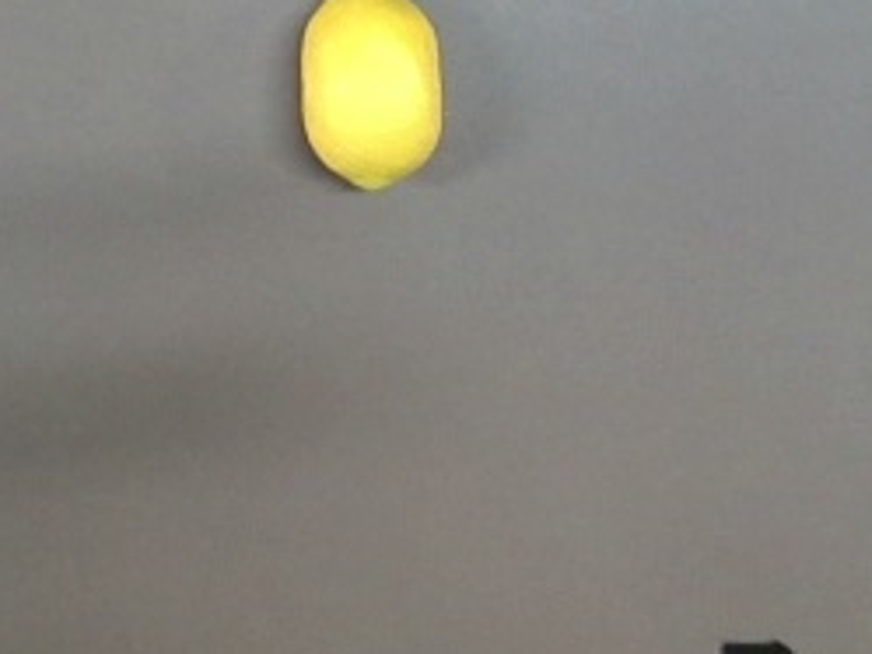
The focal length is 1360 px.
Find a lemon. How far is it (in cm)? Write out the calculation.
Position in the image: (376, 78)
Edge pixels: (299, 82), (443, 82)
Apparent size = 443 - 299 = 144 px
Physical size ~ 5.9 cm
Depth = focal length * physical size / apparent size = 1360 * 5.9 / 144 = 55.7 cm
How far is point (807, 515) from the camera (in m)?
0.640
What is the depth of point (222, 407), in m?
0.630
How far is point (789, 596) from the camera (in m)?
0.645
